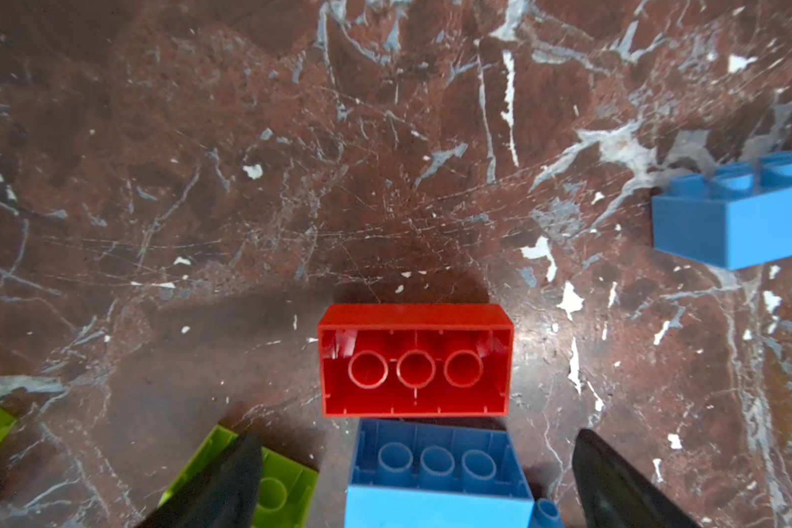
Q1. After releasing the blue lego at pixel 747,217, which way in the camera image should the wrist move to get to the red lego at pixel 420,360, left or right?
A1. left

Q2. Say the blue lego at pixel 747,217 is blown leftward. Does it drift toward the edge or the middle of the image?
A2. the middle

